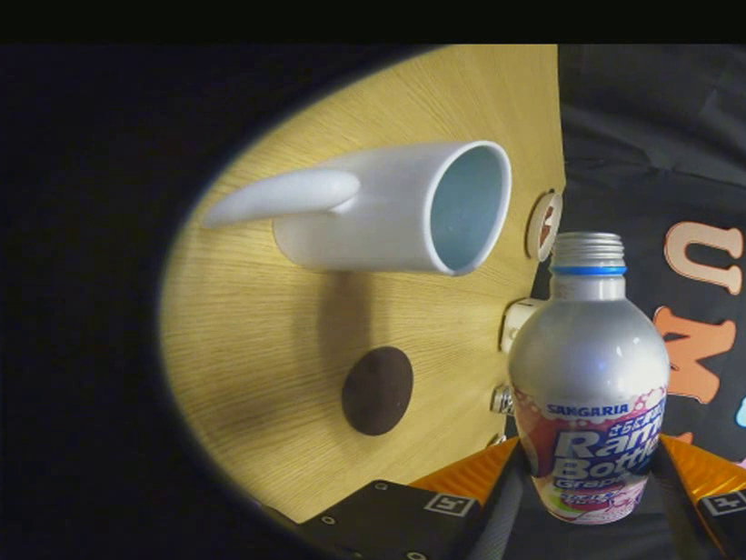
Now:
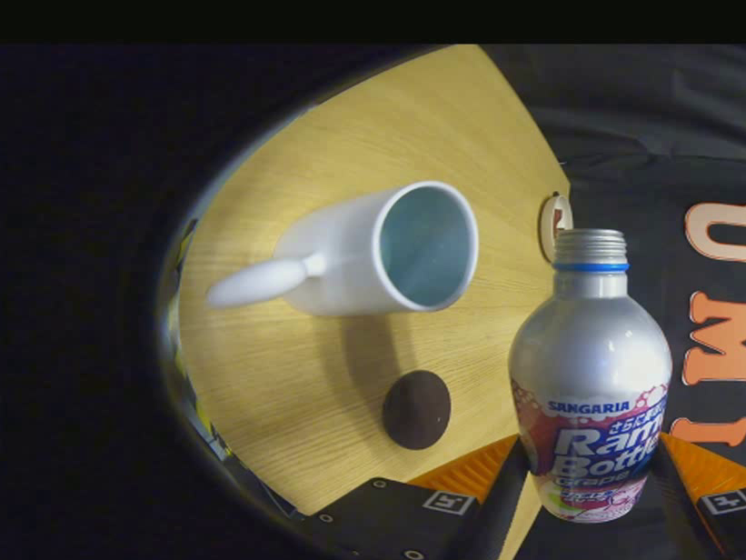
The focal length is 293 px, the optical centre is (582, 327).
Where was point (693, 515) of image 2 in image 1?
on the gripper
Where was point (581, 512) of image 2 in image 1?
moved
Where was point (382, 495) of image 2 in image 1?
on the gripper
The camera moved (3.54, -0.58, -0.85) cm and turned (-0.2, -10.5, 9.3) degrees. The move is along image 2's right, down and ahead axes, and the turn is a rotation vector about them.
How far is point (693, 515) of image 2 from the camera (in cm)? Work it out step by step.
In image 1: it moves with the camera, so can't triangulate
Depth by eye ≈ 7.0 cm
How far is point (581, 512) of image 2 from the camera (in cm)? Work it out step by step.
In image 1: it moved, so can't triangulate
Depth by eye ≈ 12.0 cm
